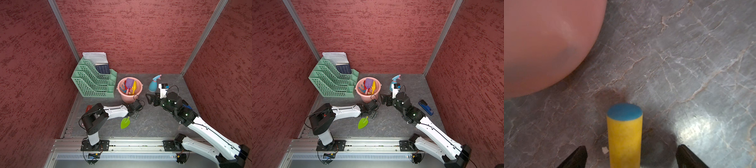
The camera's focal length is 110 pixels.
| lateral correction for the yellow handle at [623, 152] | Left 0.5 centimeters |
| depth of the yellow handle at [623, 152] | 7.2 centimeters |
